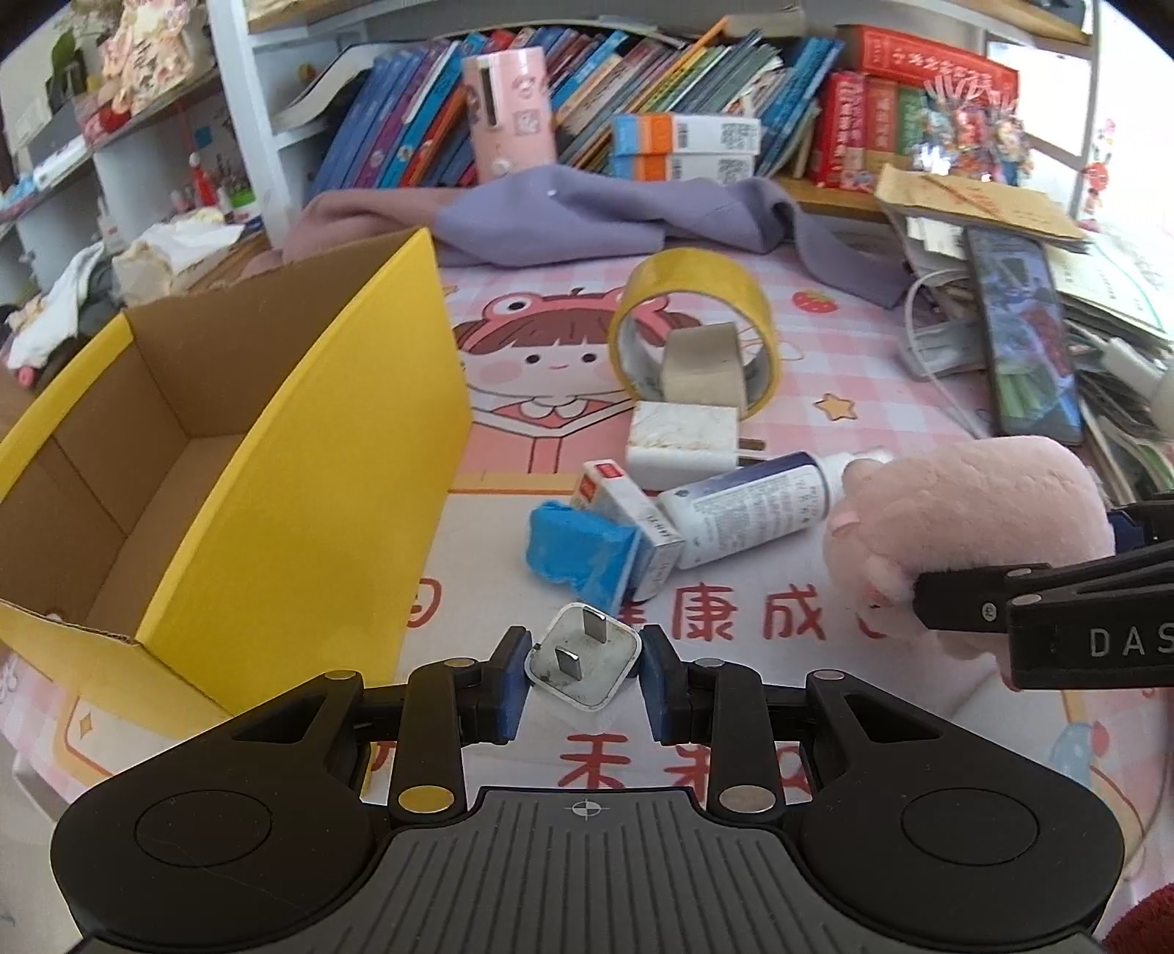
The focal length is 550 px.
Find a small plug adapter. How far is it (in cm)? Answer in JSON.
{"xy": [585, 655], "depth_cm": 13.5}
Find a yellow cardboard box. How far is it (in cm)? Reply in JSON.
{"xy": [309, 470], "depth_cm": 14.8}
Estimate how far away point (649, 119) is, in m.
0.43
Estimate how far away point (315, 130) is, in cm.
51.5
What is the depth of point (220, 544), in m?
0.11
